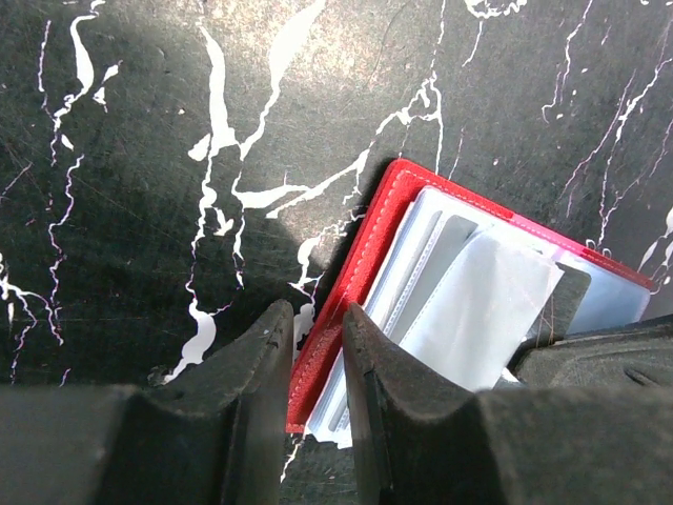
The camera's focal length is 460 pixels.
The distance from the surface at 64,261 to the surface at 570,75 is 171 millimetres.
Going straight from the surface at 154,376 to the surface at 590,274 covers 169 millimetres.
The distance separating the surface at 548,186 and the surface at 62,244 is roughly 164 millimetres.
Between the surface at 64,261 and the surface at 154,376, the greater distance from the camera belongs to the surface at 154,376.
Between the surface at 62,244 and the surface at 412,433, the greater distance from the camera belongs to the surface at 62,244.
